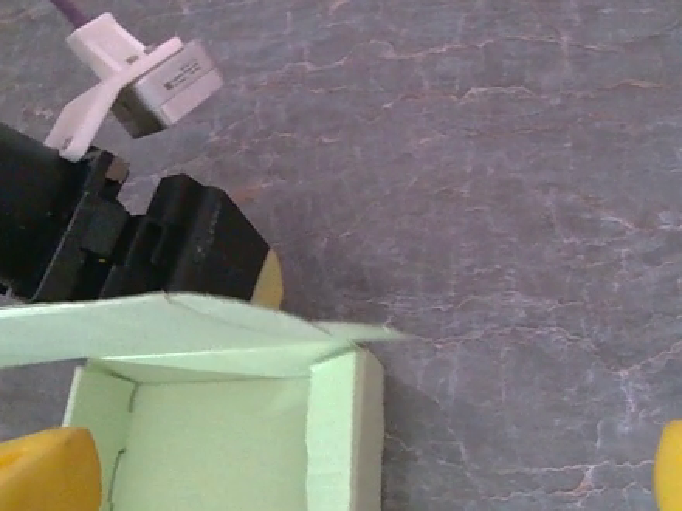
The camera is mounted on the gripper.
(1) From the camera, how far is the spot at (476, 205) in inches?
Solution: 12.8 inches
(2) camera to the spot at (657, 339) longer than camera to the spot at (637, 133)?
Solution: no
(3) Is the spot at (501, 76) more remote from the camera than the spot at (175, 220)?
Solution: yes
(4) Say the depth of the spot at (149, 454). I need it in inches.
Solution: 12.8 inches
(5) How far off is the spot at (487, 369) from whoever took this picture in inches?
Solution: 11.3 inches
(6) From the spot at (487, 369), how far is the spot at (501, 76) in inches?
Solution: 6.9 inches
